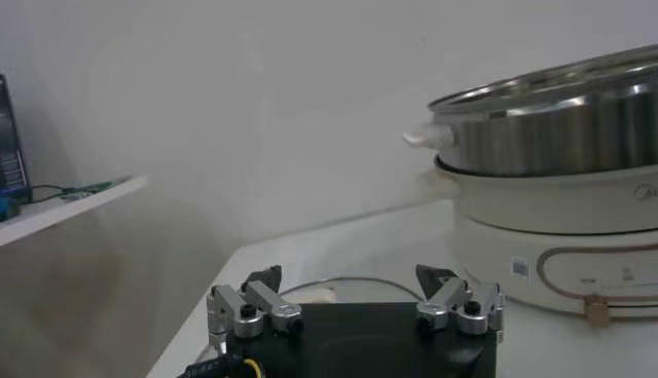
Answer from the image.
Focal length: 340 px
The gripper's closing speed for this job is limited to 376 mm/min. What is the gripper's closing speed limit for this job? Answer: 376 mm/min
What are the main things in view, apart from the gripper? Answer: An electric cooker, a table, a wall shelf and part of a screen
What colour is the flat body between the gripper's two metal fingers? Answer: Black
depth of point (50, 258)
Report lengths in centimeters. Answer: 80.2 cm
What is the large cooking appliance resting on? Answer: It is resting on a white tabletop next to a plain pale wall.
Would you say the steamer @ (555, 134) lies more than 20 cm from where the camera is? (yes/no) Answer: yes
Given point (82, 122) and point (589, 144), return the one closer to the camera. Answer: point (589, 144)
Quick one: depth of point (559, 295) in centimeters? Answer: 31.3 cm
